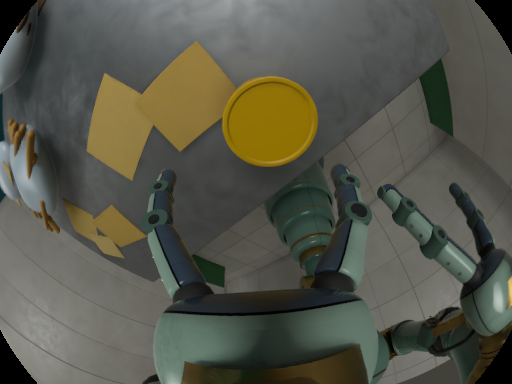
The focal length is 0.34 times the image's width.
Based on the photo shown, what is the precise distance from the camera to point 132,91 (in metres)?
0.199

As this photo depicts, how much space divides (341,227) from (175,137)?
0.280m

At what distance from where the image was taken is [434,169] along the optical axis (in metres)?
1.003

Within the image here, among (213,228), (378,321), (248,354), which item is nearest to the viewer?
(248,354)

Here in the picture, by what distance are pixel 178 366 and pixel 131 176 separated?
38.0cm

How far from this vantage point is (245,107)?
0.161 m

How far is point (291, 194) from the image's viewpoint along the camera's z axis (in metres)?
0.648

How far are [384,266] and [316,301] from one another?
1.543 m

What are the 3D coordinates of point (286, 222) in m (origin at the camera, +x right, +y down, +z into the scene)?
(0.107, 0.107, 0.602)

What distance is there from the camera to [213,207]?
0.370 metres

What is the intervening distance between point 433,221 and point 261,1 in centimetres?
165.7

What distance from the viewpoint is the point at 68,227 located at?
415 millimetres

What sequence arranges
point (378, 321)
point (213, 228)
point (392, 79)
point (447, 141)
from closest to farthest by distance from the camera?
point (392, 79)
point (213, 228)
point (378, 321)
point (447, 141)

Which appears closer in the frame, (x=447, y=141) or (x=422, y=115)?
(x=422, y=115)

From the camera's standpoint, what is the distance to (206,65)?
0.194 m

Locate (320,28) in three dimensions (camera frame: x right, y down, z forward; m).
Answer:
(0.093, -0.236, 0.162)

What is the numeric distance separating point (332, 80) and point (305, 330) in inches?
11.68

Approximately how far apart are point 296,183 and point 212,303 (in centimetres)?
63.7

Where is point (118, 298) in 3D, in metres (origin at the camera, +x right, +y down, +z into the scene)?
(-1.109, 0.859, 0.916)

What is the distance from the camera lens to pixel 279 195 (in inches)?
26.09

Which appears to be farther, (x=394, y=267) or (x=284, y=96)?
(x=394, y=267)

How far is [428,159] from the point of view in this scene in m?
1.086

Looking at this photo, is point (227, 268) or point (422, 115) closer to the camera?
point (422, 115)
